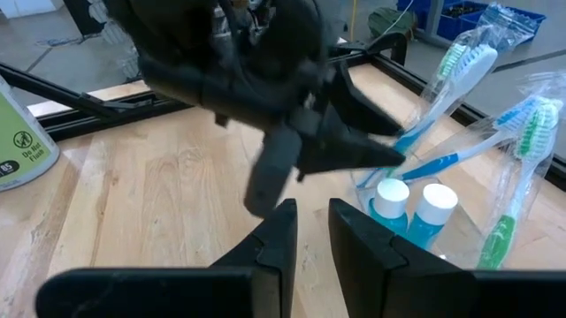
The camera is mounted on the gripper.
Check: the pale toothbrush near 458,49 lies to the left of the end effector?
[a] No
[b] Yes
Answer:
a
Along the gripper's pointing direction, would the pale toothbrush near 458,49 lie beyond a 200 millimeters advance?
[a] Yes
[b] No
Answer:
b
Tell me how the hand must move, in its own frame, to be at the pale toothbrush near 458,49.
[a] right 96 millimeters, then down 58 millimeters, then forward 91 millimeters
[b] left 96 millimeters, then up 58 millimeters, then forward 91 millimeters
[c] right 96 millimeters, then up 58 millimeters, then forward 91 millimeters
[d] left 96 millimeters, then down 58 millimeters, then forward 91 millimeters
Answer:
c
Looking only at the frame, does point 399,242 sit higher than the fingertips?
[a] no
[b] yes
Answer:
a
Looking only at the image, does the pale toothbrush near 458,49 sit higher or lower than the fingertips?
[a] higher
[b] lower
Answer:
a
